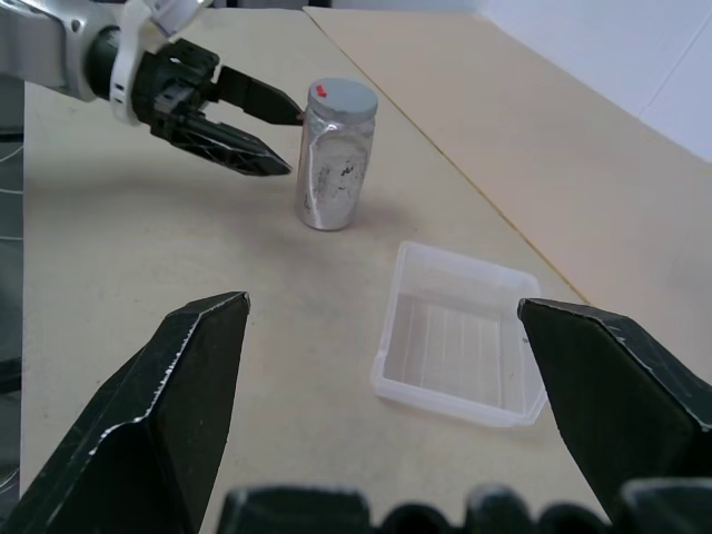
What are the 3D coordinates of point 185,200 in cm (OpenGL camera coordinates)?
(-13.4, 5.3, -35.8)

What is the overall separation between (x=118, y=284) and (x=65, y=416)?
0.302ft

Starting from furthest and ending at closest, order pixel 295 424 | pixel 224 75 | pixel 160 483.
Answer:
pixel 224 75
pixel 295 424
pixel 160 483

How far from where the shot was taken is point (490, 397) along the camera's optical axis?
0.28m

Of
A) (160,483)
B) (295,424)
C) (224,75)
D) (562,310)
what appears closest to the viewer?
(160,483)

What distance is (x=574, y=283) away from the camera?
379mm

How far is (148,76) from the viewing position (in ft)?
0.94

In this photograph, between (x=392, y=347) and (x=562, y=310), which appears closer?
(x=562, y=310)

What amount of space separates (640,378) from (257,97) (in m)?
0.35

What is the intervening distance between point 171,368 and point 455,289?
28.9 centimetres

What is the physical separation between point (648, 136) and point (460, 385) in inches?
23.22

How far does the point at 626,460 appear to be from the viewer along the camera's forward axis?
6.9cm

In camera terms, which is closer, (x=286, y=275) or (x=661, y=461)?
(x=661, y=461)

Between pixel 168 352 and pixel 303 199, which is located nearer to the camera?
pixel 168 352

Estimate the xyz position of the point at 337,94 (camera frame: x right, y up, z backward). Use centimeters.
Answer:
(-0.8, 11.9, -30.5)

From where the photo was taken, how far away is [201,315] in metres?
0.08

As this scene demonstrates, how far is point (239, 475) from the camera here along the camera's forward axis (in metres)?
0.22

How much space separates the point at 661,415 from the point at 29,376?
0.29 meters

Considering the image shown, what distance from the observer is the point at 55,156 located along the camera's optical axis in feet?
1.20

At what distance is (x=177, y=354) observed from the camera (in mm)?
67

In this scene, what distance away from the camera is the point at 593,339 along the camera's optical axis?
0.08m

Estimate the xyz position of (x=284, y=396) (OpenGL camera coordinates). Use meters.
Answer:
(-0.038, -0.077, -0.258)

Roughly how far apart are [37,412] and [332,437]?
6.14 inches
